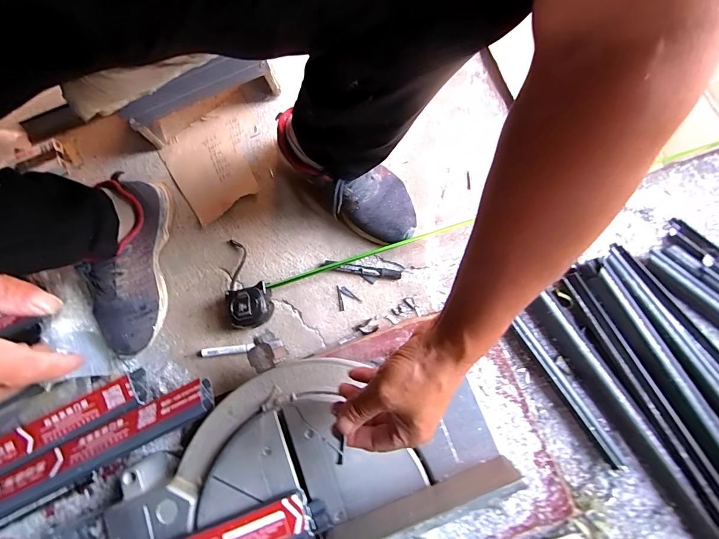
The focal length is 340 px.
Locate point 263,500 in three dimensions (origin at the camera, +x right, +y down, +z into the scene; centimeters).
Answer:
(-11.6, 27.8, 41.2)

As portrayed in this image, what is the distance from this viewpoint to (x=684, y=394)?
46.6cm

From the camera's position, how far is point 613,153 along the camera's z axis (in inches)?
7.31

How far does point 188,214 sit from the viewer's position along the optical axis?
610mm

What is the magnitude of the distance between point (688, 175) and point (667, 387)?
353mm

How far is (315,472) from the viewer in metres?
0.417

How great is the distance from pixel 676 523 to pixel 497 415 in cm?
27.4

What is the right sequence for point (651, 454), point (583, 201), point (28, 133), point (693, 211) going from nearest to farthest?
point (583, 201) < point (651, 454) < point (693, 211) < point (28, 133)

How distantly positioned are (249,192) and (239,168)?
0.166ft

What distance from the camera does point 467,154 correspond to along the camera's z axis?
60.3cm

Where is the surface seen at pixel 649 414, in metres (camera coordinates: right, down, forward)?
(0.405, 0.202, 0.478)

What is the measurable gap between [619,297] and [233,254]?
2.003ft

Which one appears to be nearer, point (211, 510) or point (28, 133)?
point (211, 510)

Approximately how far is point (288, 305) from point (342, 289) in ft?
0.306

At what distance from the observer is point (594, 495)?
48.0 centimetres

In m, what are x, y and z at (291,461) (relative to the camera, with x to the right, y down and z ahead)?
(-0.083, 0.236, 0.421)

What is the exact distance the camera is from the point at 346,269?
0.563m

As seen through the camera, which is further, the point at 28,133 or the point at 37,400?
the point at 28,133

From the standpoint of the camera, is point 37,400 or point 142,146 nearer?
point 37,400

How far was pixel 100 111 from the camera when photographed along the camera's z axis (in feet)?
1.581

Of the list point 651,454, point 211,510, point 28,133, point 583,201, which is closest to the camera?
point 583,201

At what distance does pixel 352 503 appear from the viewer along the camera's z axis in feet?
1.346

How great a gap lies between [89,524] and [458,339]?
534 mm
